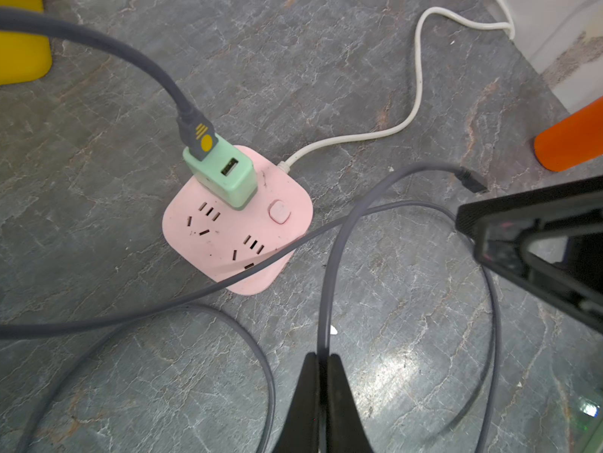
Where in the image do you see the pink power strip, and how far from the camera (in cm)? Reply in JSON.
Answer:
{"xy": [223, 239], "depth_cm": 19.6}

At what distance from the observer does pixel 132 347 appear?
0.20 meters

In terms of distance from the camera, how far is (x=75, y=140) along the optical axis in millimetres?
229

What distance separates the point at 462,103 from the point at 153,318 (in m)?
0.38

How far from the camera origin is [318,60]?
278 mm

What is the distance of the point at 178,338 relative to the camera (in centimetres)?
20.6

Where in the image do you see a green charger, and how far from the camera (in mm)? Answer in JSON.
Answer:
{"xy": [227, 176], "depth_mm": 161}

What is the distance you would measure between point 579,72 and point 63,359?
67.6 cm

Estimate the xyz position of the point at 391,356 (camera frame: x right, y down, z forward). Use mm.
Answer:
(81, 109, 222)

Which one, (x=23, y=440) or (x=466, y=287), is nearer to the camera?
(x=23, y=440)

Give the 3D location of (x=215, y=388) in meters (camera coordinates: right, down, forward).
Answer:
(-0.066, 0.117, 0.202)

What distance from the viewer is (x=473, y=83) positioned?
0.30 meters

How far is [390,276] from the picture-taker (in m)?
0.24

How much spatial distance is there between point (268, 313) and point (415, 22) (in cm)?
37.0

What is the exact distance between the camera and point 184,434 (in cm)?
19.4

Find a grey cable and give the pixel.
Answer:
(327,282)

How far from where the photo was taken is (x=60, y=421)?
7.43 inches

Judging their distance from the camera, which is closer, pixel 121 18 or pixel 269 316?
pixel 269 316

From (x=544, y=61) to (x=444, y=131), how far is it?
279 mm

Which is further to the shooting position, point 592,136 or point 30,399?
point 592,136
